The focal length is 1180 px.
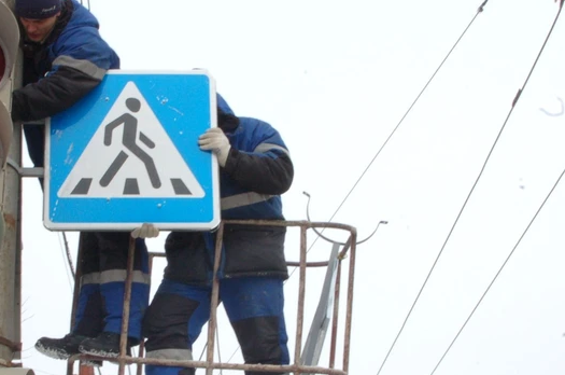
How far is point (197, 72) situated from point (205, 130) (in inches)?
12.3

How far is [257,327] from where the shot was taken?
5.80 meters

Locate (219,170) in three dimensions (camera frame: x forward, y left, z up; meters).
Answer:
(5.36, 0.29, 0.08)

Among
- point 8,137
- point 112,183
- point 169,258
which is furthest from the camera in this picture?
point 169,258

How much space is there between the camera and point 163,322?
5.71 m

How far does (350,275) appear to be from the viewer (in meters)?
5.87

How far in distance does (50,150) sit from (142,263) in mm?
1102

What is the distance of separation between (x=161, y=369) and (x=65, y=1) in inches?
69.9

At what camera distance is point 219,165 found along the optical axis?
201 inches

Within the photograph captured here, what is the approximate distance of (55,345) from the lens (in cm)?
576

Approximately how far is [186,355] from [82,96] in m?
1.44

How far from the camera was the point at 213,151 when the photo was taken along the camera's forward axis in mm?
5014

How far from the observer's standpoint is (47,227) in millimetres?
4869

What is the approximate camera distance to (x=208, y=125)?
5.10m

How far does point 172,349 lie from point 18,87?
155 centimetres

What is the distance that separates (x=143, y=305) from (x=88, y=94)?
49.7 inches

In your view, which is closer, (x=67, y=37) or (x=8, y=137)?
(x=8, y=137)

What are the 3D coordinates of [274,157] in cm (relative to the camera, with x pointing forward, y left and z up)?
(571, 4, 14)

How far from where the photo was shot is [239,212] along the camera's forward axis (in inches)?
230

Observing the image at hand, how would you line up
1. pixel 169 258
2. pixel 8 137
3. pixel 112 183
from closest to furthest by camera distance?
pixel 8 137 < pixel 112 183 < pixel 169 258

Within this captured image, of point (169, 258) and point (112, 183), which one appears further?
point (169, 258)

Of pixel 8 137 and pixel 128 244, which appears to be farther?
pixel 128 244

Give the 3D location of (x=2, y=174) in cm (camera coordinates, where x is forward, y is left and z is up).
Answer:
(358, 86, 4)
